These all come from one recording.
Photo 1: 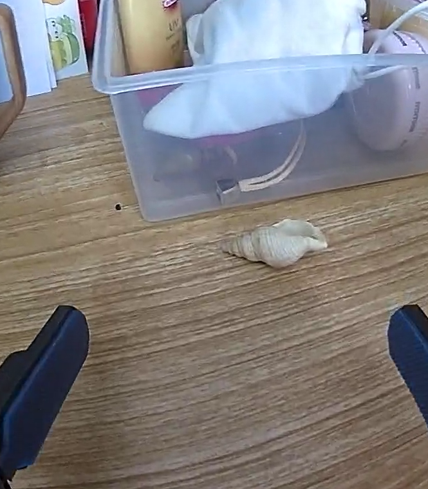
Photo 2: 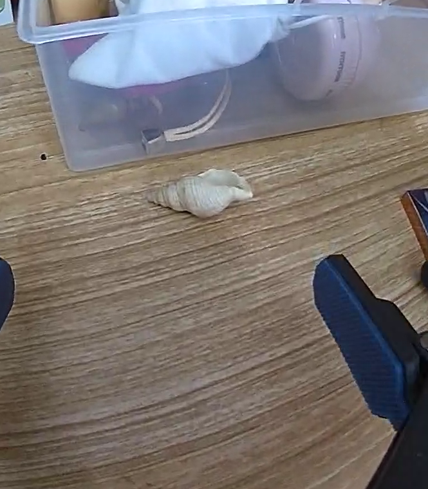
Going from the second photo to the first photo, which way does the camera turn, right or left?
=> Left
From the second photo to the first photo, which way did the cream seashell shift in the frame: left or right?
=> Right
